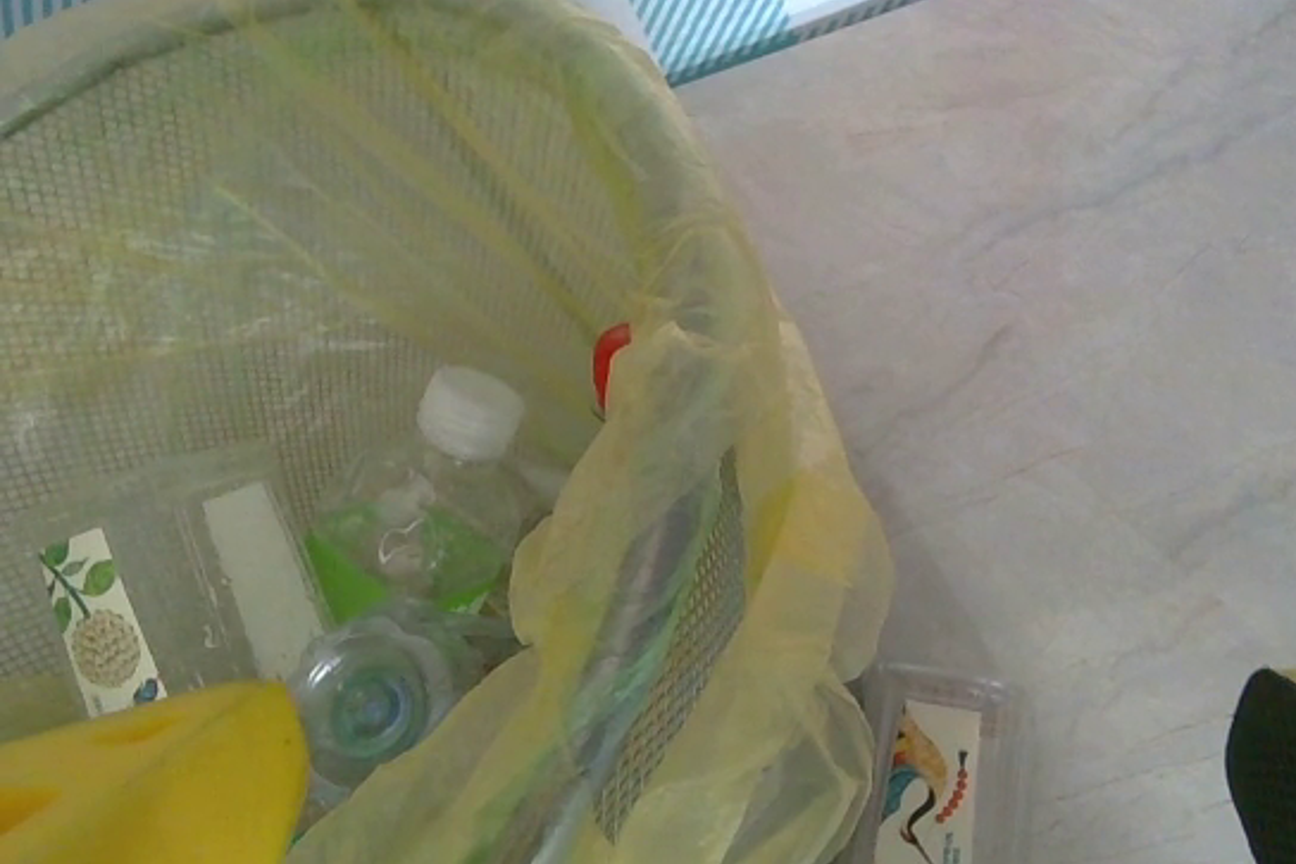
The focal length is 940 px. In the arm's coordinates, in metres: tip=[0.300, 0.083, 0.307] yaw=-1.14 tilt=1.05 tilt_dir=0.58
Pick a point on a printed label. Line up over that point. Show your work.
Printed label: at (923, 850)
Spot straight below the gripper: (870, 808)
Gap right in the picture: about -0.013 m, ignoring height (the point only appears right of the landing spot because of the viewpoint)
Gap up in the picture: about 0.012 m, ignoring height (the point only appears below the landing spot because of the viewpoint)
Picture right, in the arm's axes = (cos(yaw), sin(yaw)) = (cos(-1.14), sin(-1.14)) = (0.418, -0.909)
Picture up, in the arm's axes = (-sin(yaw), cos(yaw)) = (0.909, 0.418)
Move = gap right * picture right + gap up * picture up = -0.013 * (0.418, -0.909) + 0.012 * (0.909, 0.418) = (0.005, 0.017) m
Goal = tip + move = (0.300, 0.083) + (0.005, 0.017) = (0.305, 0.100) m
Distance to move = sqrt(0.005^2 + 0.017^2) = 0.018 m
Lined up already (within 0.02 m)? 0.018 < 0.02, so yes
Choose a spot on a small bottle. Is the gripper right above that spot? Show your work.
Small bottle: at (420, 522)
Spot straight below the gripper: (870, 808)
Gap right in the picture: about -0.166 m
Gap up in the picture: about 0.111 m
Picture right, in the arm's axes = (cos(yaw), sin(yaw)) = (cos(-1.14), sin(-1.14)) = (0.418, -0.909)
Picture up, in the arm's axes = (-sin(yaw), cos(yaw)) = (0.909, 0.418)
Move = gap right * picture right + gap up * picture up = -0.166 * (0.418, -0.909) + 0.111 * (0.909, 0.418) = (0.032, 0.197) m
Goal = tip + move = (0.300, 0.083) + (0.032, 0.197) = (0.332, 0.280) m
Distance to move = sqrt(0.032^2 + 0.197^2) = 0.200 m
Lined up (within 0.02 m)? 0.200 >= 0.02, so no
